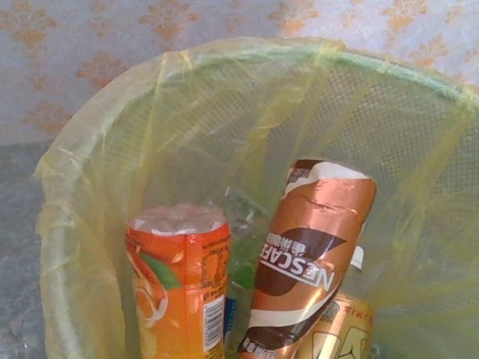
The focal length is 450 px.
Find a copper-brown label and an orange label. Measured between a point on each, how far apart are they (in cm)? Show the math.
Copper-brown label: pixel (310, 256), depth: about 26.9 cm
Orange label: pixel (180, 306), depth: about 26.1 cm
Gap in the image plane: about 8.3 cm
Depth gap = 26.9 - 26.1 = 0.8 cm
Straight-line distance = sqrt(gap in the image plane^2 + depth gap^2) = sqrt(8.3^2 + 0.8^2) = 8.3 cm
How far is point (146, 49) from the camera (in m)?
0.495
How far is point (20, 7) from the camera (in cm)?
42.5
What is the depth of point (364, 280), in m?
0.358
